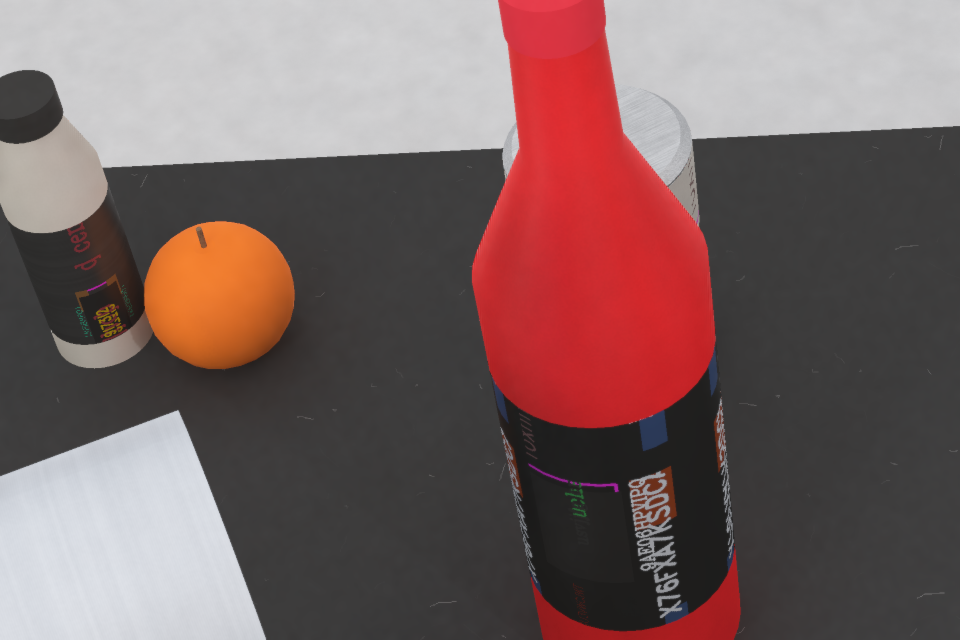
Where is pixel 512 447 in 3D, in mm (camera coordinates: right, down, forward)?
(11, 43, 764)

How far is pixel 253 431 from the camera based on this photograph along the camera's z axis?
3.121 ft

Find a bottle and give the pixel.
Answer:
[67,227]

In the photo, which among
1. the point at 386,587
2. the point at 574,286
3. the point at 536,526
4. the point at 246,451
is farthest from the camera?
the point at 246,451

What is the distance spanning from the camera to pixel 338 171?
3.469ft

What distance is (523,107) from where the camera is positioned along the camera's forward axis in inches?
26.31

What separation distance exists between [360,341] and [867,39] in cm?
124.2

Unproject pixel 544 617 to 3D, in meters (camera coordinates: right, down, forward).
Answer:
(0.024, 0.109, 0.834)

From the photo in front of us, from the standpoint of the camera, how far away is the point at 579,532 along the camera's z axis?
770 mm

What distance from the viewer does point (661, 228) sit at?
699mm

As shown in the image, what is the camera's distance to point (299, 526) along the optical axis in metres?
0.912

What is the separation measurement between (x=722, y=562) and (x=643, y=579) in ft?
0.124

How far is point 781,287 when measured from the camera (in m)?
0.967

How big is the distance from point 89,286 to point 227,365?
67mm

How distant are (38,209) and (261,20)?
1.368 m

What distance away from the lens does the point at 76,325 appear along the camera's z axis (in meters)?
0.971

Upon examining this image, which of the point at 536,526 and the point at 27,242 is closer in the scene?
the point at 536,526
